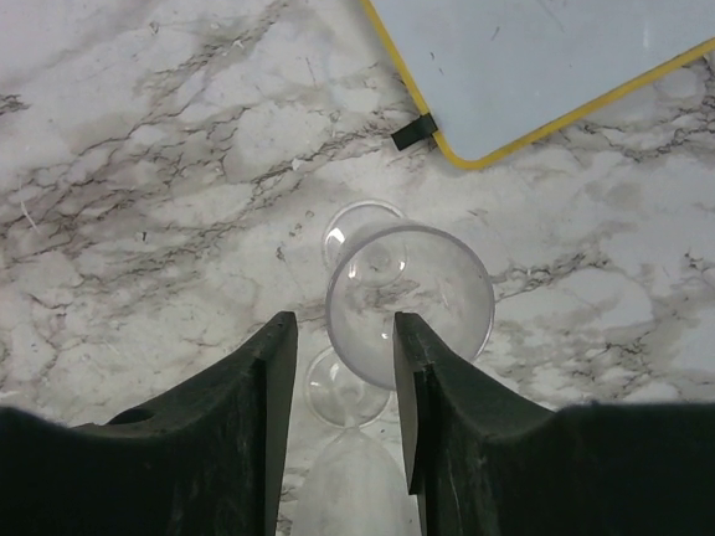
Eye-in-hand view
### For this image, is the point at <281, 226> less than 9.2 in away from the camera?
no

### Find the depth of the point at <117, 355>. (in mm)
362 mm

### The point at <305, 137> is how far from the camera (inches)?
13.7 in

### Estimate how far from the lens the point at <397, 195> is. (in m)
0.355 m

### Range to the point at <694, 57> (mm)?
251 mm

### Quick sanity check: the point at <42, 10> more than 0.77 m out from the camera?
no

